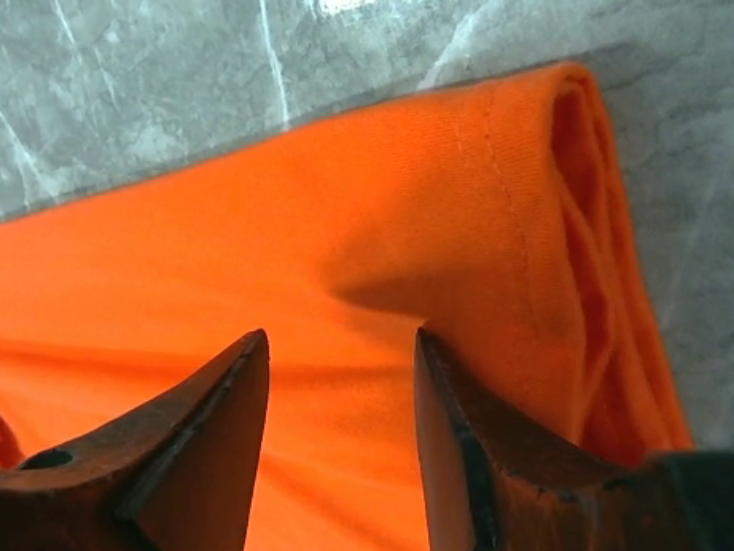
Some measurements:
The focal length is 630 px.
Which is further into the scene, pixel column 419, row 37 or pixel column 61, row 354?
A: pixel column 61, row 354
B: pixel column 419, row 37
Answer: A
How far back from the lens is pixel column 253, row 180?
A: 15.2 cm
B: 68.7 cm
C: 32.3 cm
Answer: A
Find the real distance, not the image one, between pixel column 333, row 110 and pixel column 588, row 400.
A: 7.8 cm
B: 4.3 cm
Answer: A
how much farther is pixel column 245, row 177 compared to pixel column 346, row 34
A: 3.1 cm
B: 6.4 cm
Answer: A
